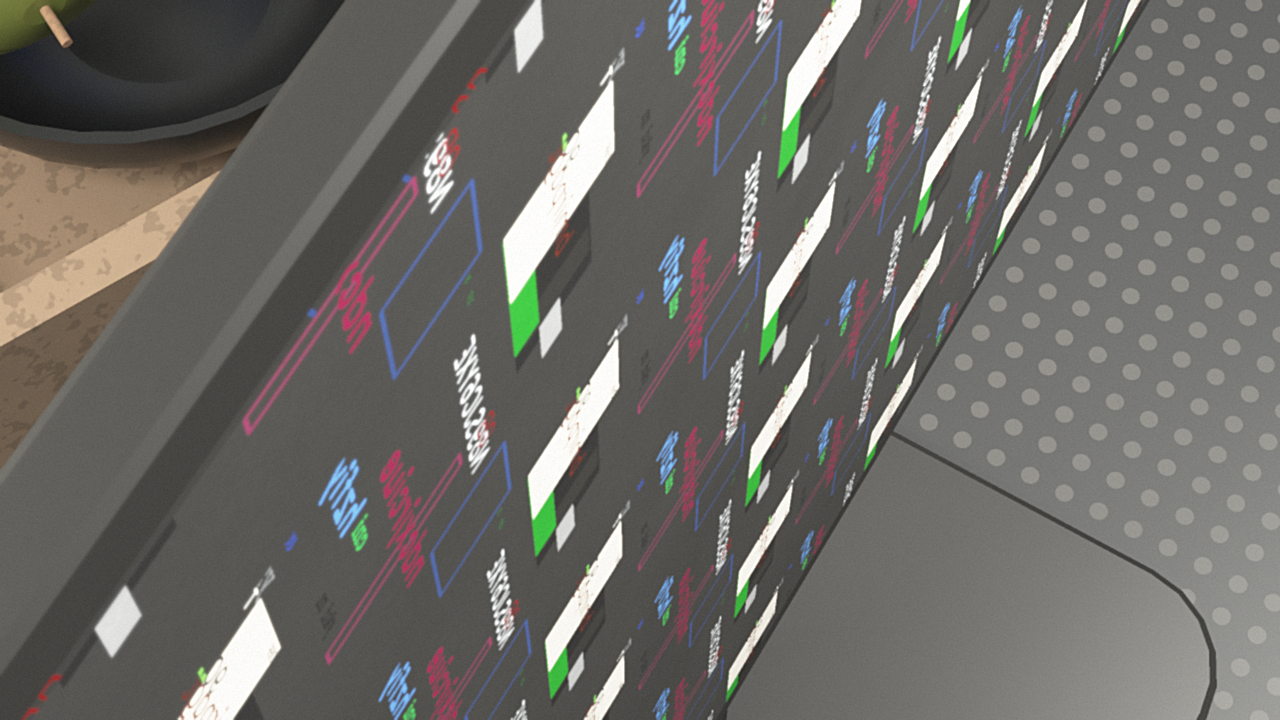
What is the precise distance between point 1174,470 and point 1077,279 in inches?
2.09

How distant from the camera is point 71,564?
17.0 centimetres

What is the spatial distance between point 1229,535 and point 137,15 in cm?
29.5

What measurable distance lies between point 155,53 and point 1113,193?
0.24 metres

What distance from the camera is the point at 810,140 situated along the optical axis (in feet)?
1.02

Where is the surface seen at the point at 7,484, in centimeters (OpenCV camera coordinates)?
(-4.0, 0.8, 17.2)

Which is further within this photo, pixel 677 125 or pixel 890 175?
pixel 890 175

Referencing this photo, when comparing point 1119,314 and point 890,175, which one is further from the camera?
point 1119,314

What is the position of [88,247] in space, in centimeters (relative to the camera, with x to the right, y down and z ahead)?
(-11.7, -2.4, 57.6)

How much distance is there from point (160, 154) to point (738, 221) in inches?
13.46

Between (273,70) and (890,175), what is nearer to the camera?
(890,175)

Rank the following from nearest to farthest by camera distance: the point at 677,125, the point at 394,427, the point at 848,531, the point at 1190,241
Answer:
the point at 394,427
the point at 677,125
the point at 848,531
the point at 1190,241

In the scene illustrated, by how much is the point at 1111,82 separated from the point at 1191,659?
0.504ft

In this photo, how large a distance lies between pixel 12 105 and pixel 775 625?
10.04 inches

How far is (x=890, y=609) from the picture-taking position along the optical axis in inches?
24.08

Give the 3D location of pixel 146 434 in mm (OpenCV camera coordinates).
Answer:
(-31, 5, 173)

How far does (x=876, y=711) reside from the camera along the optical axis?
602mm

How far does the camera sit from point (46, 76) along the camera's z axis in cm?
66.9

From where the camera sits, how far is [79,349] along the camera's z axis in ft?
1.93

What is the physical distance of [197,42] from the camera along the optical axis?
674 millimetres

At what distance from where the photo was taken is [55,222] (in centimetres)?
65.9

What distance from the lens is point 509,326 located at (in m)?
0.23

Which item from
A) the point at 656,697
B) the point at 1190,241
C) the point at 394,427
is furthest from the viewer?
the point at 1190,241
